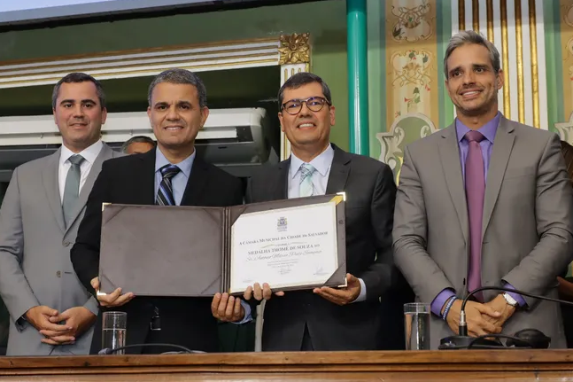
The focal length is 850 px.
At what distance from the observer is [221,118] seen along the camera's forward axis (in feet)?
13.7

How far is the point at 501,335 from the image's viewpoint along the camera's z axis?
1481mm

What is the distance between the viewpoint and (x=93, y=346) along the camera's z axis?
2380 mm

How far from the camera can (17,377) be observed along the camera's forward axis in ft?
4.98

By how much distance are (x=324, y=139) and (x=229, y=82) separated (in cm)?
172

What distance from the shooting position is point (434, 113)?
3.76 metres

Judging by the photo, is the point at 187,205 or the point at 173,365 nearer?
the point at 173,365

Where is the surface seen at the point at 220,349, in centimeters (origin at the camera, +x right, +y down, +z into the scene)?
(-21, 51, 274)

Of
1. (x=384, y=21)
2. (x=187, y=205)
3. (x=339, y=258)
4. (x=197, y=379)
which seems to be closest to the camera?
(x=197, y=379)

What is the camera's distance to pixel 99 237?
246 cm

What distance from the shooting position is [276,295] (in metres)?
2.24

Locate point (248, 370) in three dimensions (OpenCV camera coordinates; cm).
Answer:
(-6, 30, 143)

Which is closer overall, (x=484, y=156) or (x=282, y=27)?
(x=484, y=156)

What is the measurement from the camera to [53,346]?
2537 mm

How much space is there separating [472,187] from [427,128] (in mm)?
1427

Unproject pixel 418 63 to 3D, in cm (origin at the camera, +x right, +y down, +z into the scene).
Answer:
(59, -57, 382)

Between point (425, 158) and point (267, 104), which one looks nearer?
point (425, 158)

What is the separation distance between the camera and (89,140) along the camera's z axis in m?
2.80

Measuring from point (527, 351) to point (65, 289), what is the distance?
163 centimetres

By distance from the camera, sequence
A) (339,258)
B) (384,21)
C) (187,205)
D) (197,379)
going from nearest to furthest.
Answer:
(197,379) < (339,258) < (187,205) < (384,21)

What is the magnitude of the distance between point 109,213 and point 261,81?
1.99 meters

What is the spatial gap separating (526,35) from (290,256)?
2035 millimetres

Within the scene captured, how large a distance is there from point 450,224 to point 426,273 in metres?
0.17
